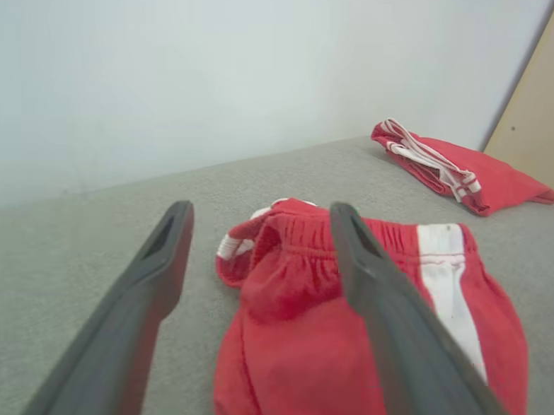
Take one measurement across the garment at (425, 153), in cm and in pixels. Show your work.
Physical span ≈ 20.1 cm
Edges: (375, 126), (519, 203)
Apparent span = √((519 − 375)² + (203 − 126)²) = 163 px
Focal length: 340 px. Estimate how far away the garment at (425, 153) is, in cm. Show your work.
Depth = focal length × physical span ÷ apparent span = 340 × 20.1 ÷ 163 = 41.9 cm
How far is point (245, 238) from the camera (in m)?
0.226
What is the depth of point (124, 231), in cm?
26.7
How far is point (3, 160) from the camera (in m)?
0.427
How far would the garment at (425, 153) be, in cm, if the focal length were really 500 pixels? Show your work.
Depth = focal length × physical span ÷ apparent span = 500 × 20.1 ÷ 163 = 61.7 cm
